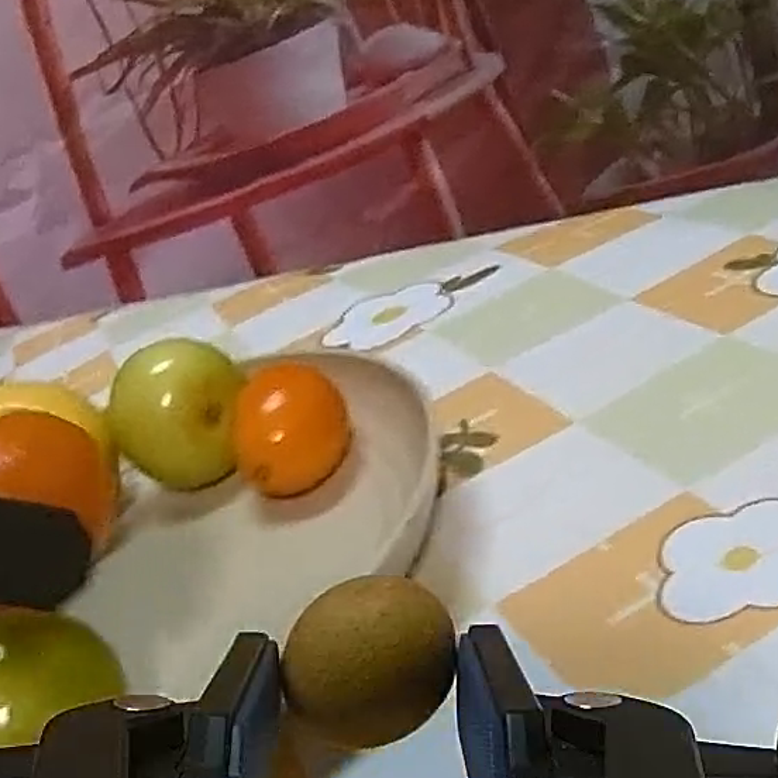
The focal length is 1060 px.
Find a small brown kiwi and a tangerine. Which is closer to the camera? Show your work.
Small brown kiwi: pixel (372, 641), depth ≈ 14.5 cm
Tangerine: pixel (293, 431), depth ≈ 30.2 cm
Depths: 14.5 < 30.2
Closer to the camera: small brown kiwi
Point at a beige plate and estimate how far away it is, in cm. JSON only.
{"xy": [192, 571], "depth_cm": 30.1}
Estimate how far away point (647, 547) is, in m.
0.236
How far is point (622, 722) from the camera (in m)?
0.099
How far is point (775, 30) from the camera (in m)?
1.064
